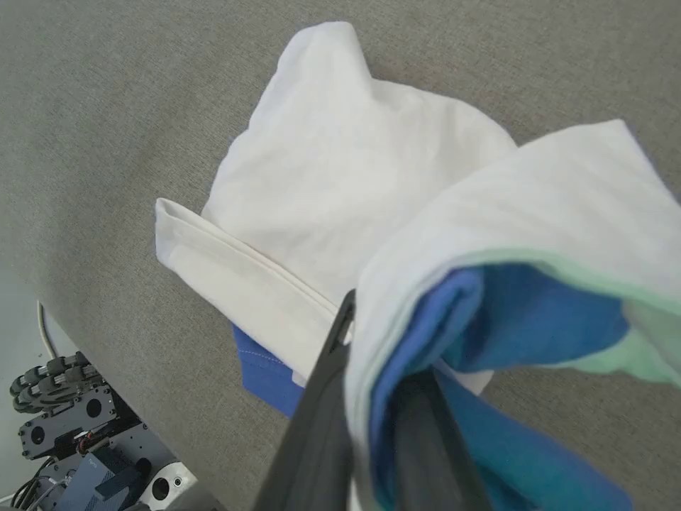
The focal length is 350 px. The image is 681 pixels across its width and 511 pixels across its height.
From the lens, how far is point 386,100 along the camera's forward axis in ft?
0.61

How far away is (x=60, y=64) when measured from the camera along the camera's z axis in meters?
0.31

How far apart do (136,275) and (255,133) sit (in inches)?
5.38

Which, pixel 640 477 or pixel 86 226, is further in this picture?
pixel 86 226

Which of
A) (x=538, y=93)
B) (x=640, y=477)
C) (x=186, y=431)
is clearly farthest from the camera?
(x=186, y=431)

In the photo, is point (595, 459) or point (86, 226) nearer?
point (595, 459)

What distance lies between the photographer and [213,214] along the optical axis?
218mm

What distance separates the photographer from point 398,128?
0.18m

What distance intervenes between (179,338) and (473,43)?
0.28 m

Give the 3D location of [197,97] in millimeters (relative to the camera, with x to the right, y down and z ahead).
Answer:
(-103, -114, 260)

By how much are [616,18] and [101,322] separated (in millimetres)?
417

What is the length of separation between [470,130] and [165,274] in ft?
0.71

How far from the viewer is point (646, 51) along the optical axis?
19.7 centimetres

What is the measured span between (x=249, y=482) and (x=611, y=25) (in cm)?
37.2

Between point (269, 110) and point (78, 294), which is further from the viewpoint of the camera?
point (78, 294)

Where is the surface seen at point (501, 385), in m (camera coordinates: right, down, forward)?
(0.087, 0.070, 0.182)

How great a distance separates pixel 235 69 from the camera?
255mm

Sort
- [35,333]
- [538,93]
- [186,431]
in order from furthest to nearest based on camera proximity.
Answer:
[35,333], [186,431], [538,93]

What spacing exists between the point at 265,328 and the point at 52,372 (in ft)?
1.48

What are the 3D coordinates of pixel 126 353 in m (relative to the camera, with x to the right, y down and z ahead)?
(-0.153, 0.070, 0.263)

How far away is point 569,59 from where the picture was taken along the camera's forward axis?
0.665 feet

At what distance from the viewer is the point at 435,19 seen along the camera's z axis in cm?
22.7

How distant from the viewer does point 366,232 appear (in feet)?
0.59
